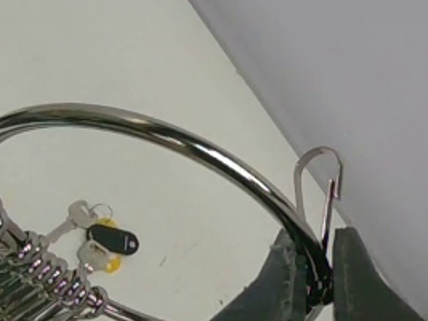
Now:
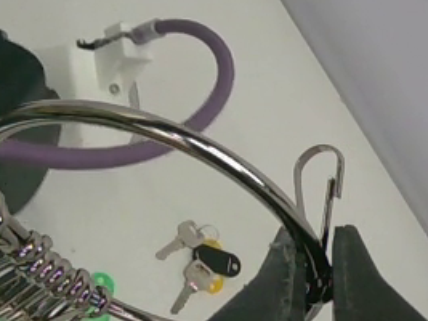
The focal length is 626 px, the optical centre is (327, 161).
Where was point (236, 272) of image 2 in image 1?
[134, 249]
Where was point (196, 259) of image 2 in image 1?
[90, 239]
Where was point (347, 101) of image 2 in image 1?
[242, 73]
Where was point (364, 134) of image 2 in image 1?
[262, 104]
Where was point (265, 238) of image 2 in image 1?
[163, 214]
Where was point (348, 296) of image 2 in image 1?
on the gripper
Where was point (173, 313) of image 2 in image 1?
hidden
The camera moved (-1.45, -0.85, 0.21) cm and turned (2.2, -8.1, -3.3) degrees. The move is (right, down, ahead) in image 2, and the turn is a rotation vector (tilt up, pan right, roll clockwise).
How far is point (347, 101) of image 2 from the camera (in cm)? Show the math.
Same point in image 1: (242, 73)
Lens distortion: small
Corrected for the turn = (242, 73) rotated by (-2.2, 8.1, 3.3) degrees = (336, 96)
Shift in x = 336 - 347 = -11 px
Pixels from centre = 336 - 327 = 9 px
Depth = (focal length × move right - pixels from centre × move ahead) / shift = (626 × (-1.45) - 9 × 0.21) / (-11) = (-907.7 - 1.89) / (-11) = -909.59 / (-11) = 82.7 cm
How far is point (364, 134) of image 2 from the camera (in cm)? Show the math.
Same point in image 1: (262, 104)
Lens distortion: small
Corrected for the turn = (262, 104) rotated by (-2.2, 8.1, 3.3) degrees = (353, 127)
Shift in x = 353 - 364 = -11 px
Pixels from centre = 353 - 327 = 26 px
Depth = (focal length × move right - pixels from centre × move ahead) / shift = (626 × (-1.45) - 26 × 0.21) / (-11) = (-907.7 - 5.46) / (-11) = -913.16 / (-11) = 83.0 cm
